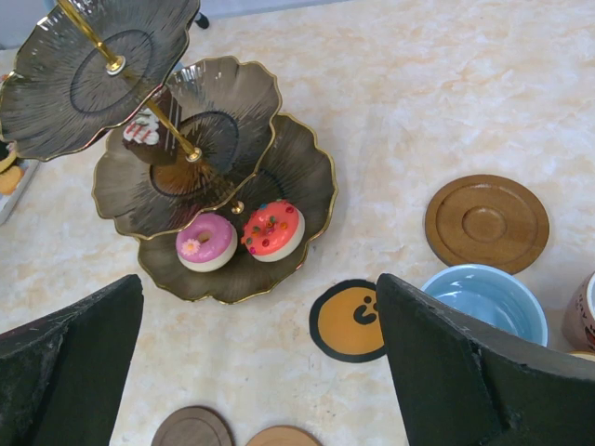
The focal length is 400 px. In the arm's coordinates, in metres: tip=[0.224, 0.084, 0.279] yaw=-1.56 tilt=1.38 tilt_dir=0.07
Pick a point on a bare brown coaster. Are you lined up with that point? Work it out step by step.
Bare brown coaster: pixel (194, 426)
Going straight down, the gripper lands at: (346, 379)
Gap right in the image ≈ -0.151 m
Gap up in the image ≈ -0.038 m
Image right, in the arm's axes = (cos(yaw), sin(yaw)) = (cos(-1.56), sin(-1.56)) = (0.011, -1.000)
Image up, in the arm's axes = (-sin(yaw), cos(yaw)) = (1.000, 0.011)
Move = gap right × image right + gap up × image up = -0.151 × (0.011, -1.000) + (-0.038) × (1.000, 0.011) = (-0.040, 0.151) m
Target = tip + move = (0.224, 0.084) + (-0.040, 0.151) = (0.184, 0.235) m
Length of the move = √((-0.040)² + 0.151²) = 0.156 m
Lined up (within 0.02 m)? 0.156 ≥ 0.02, so no
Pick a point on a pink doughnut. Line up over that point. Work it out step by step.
Pink doughnut: pixel (207, 237)
Going straight down, the gripper lands at: (346, 379)
Gap right in the image ≈ -0.130 m
Gap up in the image ≈ 0.146 m
Image right, in the arm's axes = (cos(yaw), sin(yaw)) = (cos(-1.56), sin(-1.56)) = (0.011, -1.000)
Image up, in the arm's axes = (-sin(yaw), cos(yaw)) = (1.000, 0.011)
Move = gap right × image right + gap up × image up = -0.130 × (0.011, -1.000) + 0.146 × (1.000, 0.011) = (0.145, 0.132) m
Target = tip + move = (0.224, 0.084) + (0.145, 0.132) = (0.369, 0.216) m
Length of the move = √(0.145² + 0.132²) = 0.196 m
Lined up to begin with (within 0.02 m)? 0.196 ≥ 0.02, so no
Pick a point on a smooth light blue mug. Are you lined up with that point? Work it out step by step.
Smooth light blue mug: pixel (476, 288)
Going straight down, the gripper lands at: (346, 379)
Gap right in the image ≈ 0.122 m
Gap up in the image ≈ 0.062 m
Image right, in the arm's axes = (cos(yaw), sin(yaw)) = (cos(-1.56), sin(-1.56)) = (0.011, -1.000)
Image up, in the arm's axes = (-sin(yaw), cos(yaw)) = (1.000, 0.011)
Move = gap right × image right + gap up × image up = 0.122 × (0.011, -1.000) + 0.062 × (1.000, 0.011) = (0.063, -0.121) m
Target = tip + move = (0.224, 0.084) + (0.063, -0.121) = (0.287, -0.037) m
Length of the move = √(0.063² + (-0.121)²) = 0.136 m
Lined up (within 0.02 m)? 0.136 ≥ 0.02, so no
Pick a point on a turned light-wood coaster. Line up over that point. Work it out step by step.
Turned light-wood coaster: pixel (487, 220)
Going straight down, the gripper lands at: (346, 379)
Gap right in the image ≈ 0.155 m
Gap up in the image ≈ 0.140 m
Image right, in the arm's axes = (cos(yaw), sin(yaw)) = (cos(-1.56), sin(-1.56)) = (0.011, -1.000)
Image up, in the arm's axes = (-sin(yaw), cos(yaw)) = (1.000, 0.011)
Move = gap right × image right + gap up × image up = 0.155 × (0.011, -1.000) + 0.140 × (1.000, 0.011) = (0.142, -0.153) m
Target = tip + move = (0.224, 0.084) + (0.142, -0.153) = (0.366, -0.069) m
Length of the move = √(0.142² + (-0.153)²) = 0.209 m
Lined up to begin with (within 0.02 m)? 0.209 ≥ 0.02, so no
